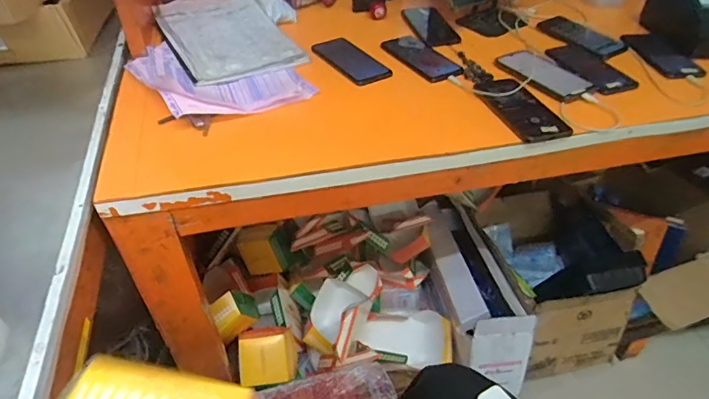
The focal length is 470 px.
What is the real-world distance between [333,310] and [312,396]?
0.589ft

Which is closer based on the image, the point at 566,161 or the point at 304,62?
the point at 566,161

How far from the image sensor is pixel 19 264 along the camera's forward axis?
52.5 centimetres

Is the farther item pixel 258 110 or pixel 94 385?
pixel 258 110

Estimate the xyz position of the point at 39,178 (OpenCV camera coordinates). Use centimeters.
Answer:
(-41.0, -2.7, 61.8)

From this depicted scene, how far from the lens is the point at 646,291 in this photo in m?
1.052

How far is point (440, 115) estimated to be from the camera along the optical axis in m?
0.753

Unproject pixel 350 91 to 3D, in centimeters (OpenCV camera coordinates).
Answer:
(-0.6, -18.1, 78.9)

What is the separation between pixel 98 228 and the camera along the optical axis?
1.957 ft

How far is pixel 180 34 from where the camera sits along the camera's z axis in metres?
0.893

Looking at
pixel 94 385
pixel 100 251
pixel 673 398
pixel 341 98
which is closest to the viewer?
pixel 94 385

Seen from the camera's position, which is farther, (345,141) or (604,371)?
(604,371)

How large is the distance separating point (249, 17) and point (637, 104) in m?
0.748

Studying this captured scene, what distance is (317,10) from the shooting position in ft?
3.384

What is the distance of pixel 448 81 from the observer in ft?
2.634

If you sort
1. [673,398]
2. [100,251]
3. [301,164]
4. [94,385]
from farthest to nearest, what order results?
[673,398] > [301,164] > [100,251] > [94,385]

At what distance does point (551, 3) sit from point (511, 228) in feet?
1.857

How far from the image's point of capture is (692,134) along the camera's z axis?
73.8cm

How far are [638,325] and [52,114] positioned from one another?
1418 millimetres

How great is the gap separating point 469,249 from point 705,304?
521 millimetres

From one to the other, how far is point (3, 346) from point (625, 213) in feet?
4.160

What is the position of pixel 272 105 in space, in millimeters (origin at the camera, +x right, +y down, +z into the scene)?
(-127, -146, 735)

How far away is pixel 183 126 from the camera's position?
2.260ft
